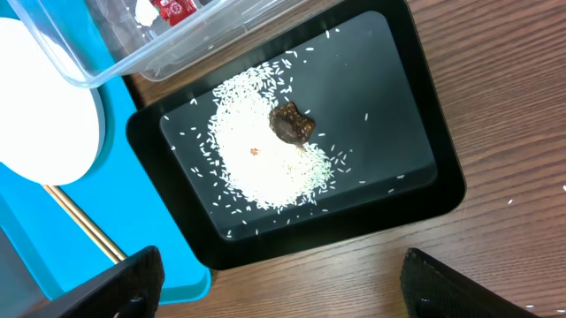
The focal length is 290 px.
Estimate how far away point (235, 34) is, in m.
0.259
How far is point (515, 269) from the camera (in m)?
0.280
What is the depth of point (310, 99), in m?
0.268
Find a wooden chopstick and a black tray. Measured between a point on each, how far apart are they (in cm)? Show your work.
Wooden chopstick: at (89, 228), depth ≈ 38.2 cm
Black tray: at (400, 142), depth ≈ 26.4 cm
Gap across the image ≈ 38.2 cm
Depth gap = 38.2 - 26.4 = 11.8 cm
Total distance = sqrt(gap across the image^2 + depth gap^2) = sqrt(38.2^2 + 11.8^2) = 40.0 cm
